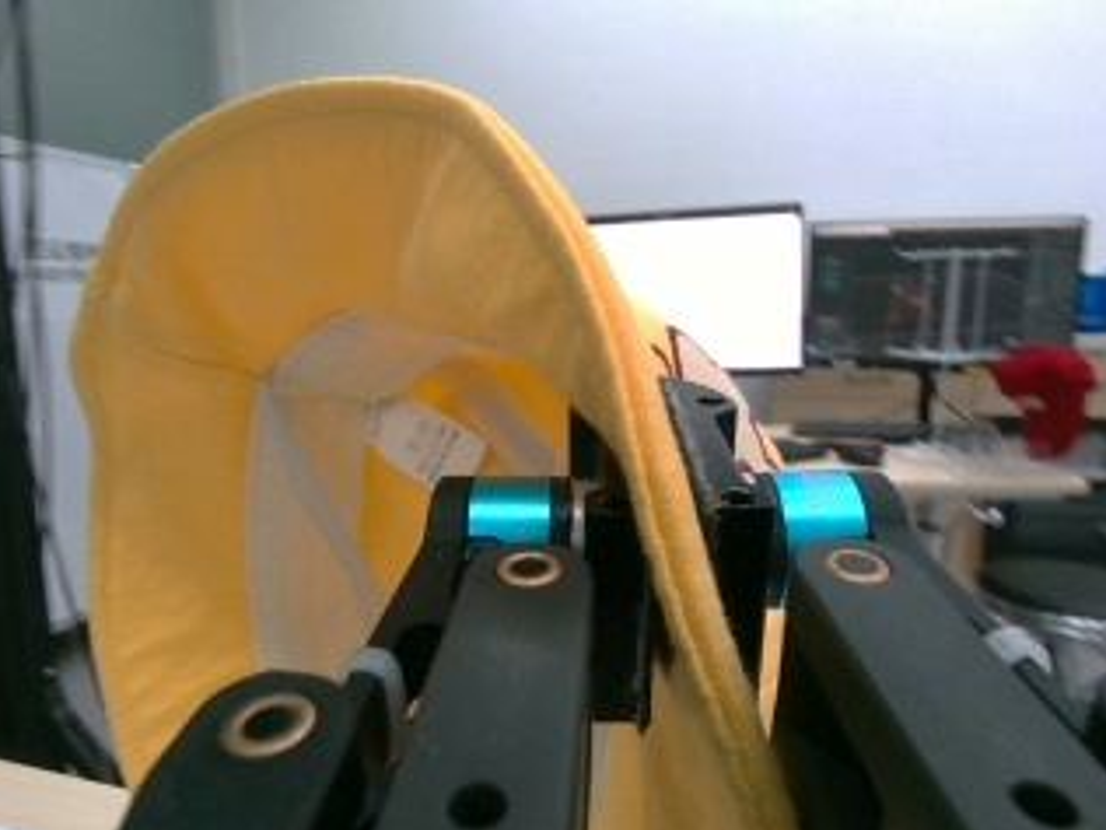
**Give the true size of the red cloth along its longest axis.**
~0.19 m

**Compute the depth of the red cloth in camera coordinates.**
~1.31 m

